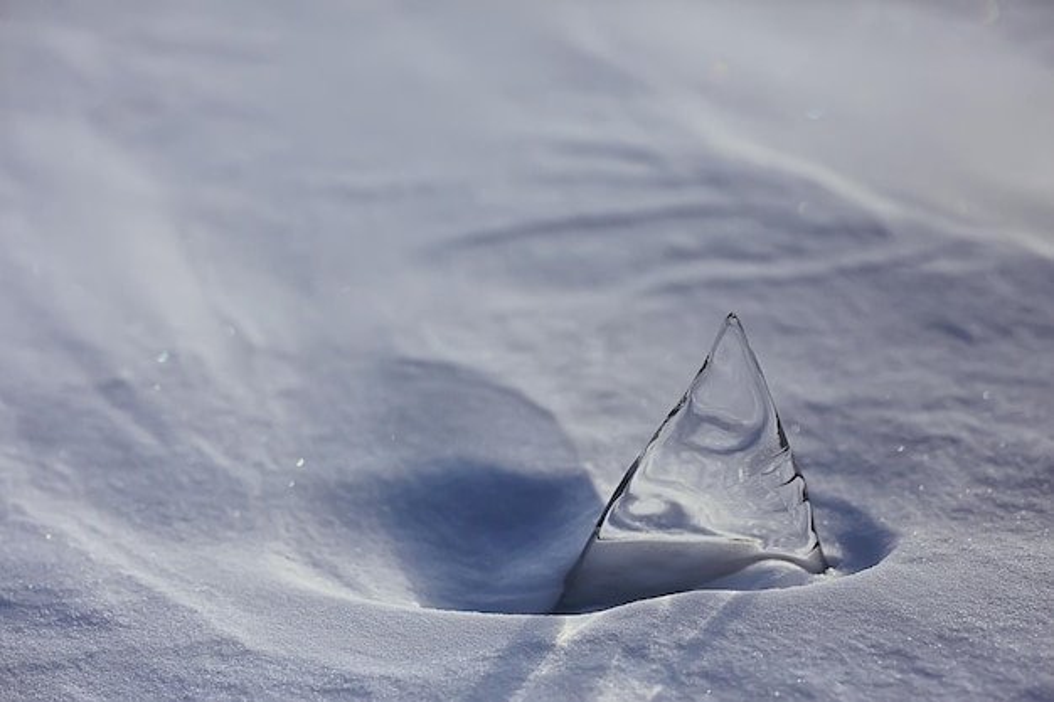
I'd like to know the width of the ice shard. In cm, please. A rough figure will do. 12 centimetres
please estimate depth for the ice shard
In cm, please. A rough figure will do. 74 centimetres
